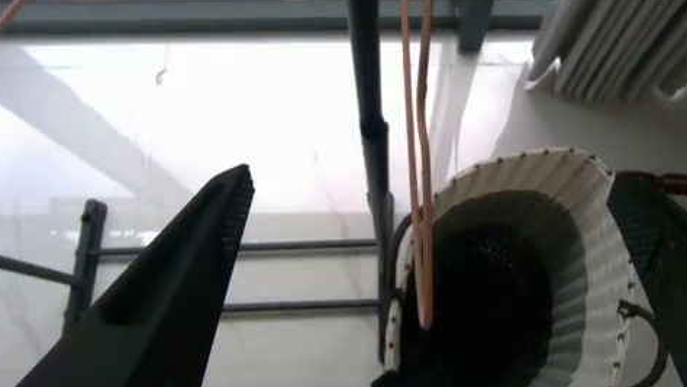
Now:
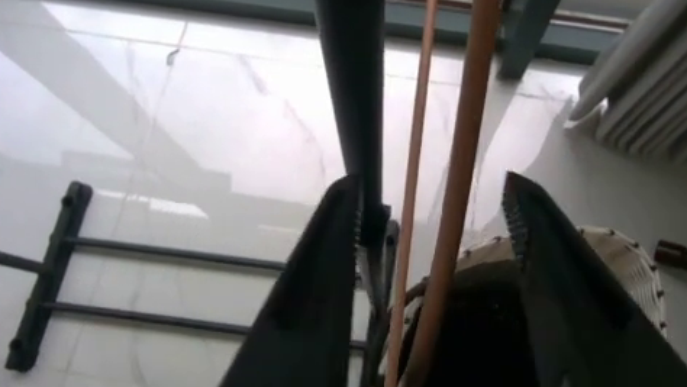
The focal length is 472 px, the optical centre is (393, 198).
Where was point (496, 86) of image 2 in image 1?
[458, 59]
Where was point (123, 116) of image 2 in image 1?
[123, 137]
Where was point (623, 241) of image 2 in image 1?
[582, 155]
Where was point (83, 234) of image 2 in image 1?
[104, 246]
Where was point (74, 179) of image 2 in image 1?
[87, 200]
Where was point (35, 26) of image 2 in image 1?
[19, 69]
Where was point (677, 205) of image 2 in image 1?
[634, 139]
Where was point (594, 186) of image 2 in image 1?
[559, 134]
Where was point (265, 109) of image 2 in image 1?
[254, 111]
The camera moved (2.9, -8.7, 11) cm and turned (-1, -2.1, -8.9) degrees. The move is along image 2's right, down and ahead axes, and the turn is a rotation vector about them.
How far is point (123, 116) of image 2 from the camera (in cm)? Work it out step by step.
Same point in image 1: (123, 137)
Lens distortion: small
Without the rotation = (123, 137) rotated by (1, 2.1, 8.9) degrees = (158, 91)
Disparity in x = 158 - 123 = 35 px
Pixels from centre = 158 - 393 = -235 px
Depth = (focal length * move right - pixels from centre * move ahead) / disparity = (472 * 2.9 - (-235) * 11) / 35 = (1368.8 - (-2585)) / 35 = 3953.8 / 35 = 113.0 cm
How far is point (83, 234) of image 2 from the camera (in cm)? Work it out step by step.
Same point in image 1: (104, 246)
Lens distortion: small
Without the rotation = (104, 246) rotated by (1, 2.1, 8.9) degrees = (124, 194)
Disparity in x = 124 - 83 = 41 px
Pixels from centre = 124 - 393 = -269 px
Depth = (focal length * move right - pixels from centre * move ahead) / disparity = (472 * 2.9 - (-269) * 11) / 41 = (1368.8 - (-2959)) / 41 = 4327.8 / 41 = 105.6 cm
